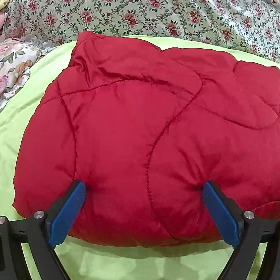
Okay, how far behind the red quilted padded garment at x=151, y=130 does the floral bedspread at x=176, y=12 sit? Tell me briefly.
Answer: I'd say 25.5 centimeters.
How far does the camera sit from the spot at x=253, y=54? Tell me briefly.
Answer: Somewhere near 44.0 centimeters.
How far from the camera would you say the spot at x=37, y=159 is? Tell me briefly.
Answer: 11.4 centimeters from the camera.
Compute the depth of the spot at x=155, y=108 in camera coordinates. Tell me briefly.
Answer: 13.7 centimeters or so.
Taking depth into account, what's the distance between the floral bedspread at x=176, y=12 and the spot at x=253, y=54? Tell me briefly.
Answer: About 36.0 centimeters.
